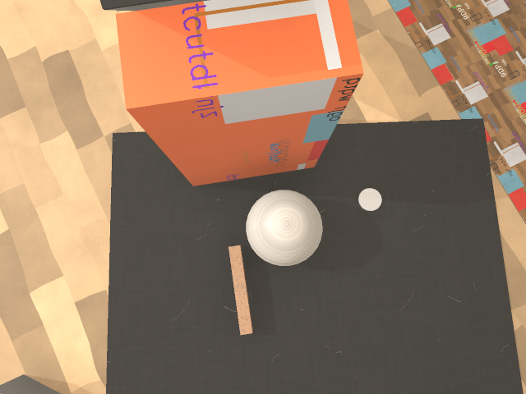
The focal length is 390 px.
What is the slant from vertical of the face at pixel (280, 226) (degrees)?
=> Roughly 81 degrees
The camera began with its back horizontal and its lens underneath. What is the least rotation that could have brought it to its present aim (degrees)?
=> Roughly 10 degrees
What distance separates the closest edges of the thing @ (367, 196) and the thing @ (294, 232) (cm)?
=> Roughly 4.4 centimeters
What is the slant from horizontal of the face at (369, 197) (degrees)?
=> Roughly 0 degrees
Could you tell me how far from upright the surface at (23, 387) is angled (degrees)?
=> Roughly 0 degrees
